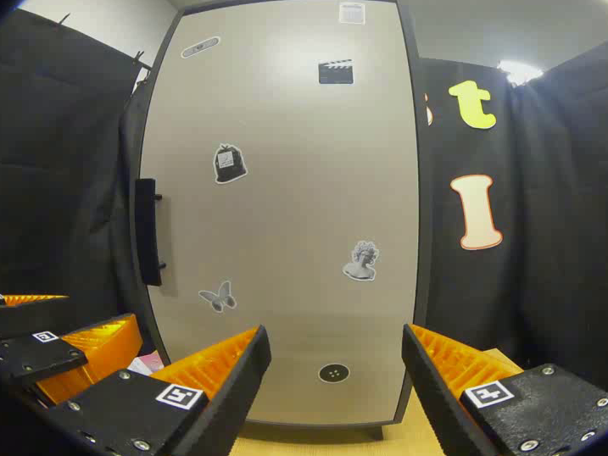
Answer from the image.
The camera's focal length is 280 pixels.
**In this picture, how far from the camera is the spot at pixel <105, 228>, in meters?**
0.828 m or so.

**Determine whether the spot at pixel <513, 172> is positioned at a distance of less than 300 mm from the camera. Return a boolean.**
False

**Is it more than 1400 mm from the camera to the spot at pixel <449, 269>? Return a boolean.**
False

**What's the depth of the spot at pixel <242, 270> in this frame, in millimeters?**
Its depth is about 316 mm.

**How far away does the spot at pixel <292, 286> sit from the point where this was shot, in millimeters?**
Roughly 311 mm from the viewpoint.

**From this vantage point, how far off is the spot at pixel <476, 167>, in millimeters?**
Estimated at 961 mm.

